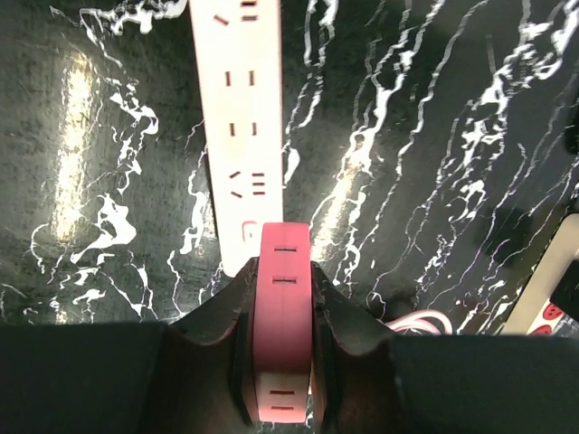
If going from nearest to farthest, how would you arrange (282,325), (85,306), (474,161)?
(282,325), (85,306), (474,161)

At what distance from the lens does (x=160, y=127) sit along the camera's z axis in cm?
22.0

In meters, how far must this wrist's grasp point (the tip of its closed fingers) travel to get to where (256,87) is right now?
0.104

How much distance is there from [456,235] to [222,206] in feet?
0.787

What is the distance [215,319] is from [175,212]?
18.2 centimetres

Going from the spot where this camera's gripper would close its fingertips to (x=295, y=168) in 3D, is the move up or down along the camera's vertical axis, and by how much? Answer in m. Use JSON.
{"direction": "up", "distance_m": 0.057}

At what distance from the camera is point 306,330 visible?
0.326 ft

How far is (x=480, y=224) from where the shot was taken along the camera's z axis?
1.146 feet

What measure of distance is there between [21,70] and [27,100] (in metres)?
0.016

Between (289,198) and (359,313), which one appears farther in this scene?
(289,198)

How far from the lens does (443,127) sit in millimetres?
281

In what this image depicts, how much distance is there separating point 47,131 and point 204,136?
90 mm

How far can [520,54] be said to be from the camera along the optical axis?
27.0cm

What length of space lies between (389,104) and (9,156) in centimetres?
24.7

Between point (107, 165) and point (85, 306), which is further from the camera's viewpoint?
point (85, 306)

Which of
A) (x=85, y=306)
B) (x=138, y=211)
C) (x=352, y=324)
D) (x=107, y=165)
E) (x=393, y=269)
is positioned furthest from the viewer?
(x=393, y=269)

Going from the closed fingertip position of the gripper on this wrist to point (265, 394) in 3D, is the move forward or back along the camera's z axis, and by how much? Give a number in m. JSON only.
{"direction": "back", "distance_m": 0.043}

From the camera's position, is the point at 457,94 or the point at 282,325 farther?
the point at 457,94

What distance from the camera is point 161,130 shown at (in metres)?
0.221

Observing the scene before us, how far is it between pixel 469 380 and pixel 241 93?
18.8cm

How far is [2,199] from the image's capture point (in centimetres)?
21.3

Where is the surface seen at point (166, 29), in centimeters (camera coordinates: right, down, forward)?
(-7.0, -10.7, 19.6)

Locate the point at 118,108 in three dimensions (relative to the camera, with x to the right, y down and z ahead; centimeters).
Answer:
(-10.3, -6.6, 20.8)

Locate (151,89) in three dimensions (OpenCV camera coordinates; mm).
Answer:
(-83, -78, 208)

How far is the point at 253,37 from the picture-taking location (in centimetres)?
18.2

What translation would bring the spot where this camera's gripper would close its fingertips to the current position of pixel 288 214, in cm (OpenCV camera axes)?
(0.0, -2.4, 12.9)

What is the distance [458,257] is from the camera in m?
0.363
